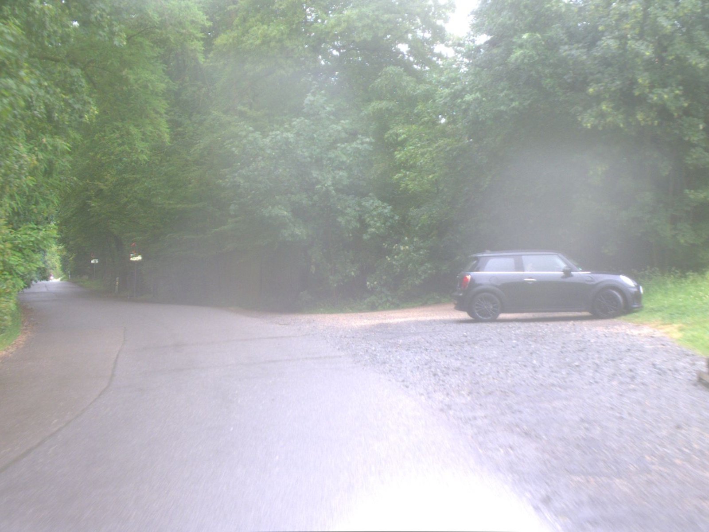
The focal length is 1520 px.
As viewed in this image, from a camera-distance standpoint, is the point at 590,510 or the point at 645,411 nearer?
the point at 590,510

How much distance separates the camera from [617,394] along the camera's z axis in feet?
49.4

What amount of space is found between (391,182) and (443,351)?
21.5 metres

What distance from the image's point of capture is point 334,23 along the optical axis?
45799 millimetres

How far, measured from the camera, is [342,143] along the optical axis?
42165 mm

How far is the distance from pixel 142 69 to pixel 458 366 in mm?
18548

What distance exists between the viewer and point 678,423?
1273 cm

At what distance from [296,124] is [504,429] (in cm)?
3423

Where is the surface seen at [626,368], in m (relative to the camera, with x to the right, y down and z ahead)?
(3.18, 1.19, 17.73)

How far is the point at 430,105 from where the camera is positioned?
43.5 m

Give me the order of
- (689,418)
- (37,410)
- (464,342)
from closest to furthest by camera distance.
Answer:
(689,418), (37,410), (464,342)

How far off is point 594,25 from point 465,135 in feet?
26.4

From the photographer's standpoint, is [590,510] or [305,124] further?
[305,124]

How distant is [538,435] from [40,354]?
16.5 meters

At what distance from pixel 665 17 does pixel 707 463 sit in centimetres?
2539

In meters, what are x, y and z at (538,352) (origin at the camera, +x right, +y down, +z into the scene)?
(2.53, 1.18, 20.88)

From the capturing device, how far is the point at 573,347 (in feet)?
71.7

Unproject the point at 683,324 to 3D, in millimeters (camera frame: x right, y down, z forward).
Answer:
(5637, 1000, 25914)

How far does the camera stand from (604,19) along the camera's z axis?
35994mm

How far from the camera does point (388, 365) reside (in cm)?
2060

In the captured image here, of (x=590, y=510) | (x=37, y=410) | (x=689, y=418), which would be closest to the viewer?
(x=590, y=510)

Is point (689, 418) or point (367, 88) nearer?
point (689, 418)

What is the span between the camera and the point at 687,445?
37.4 ft
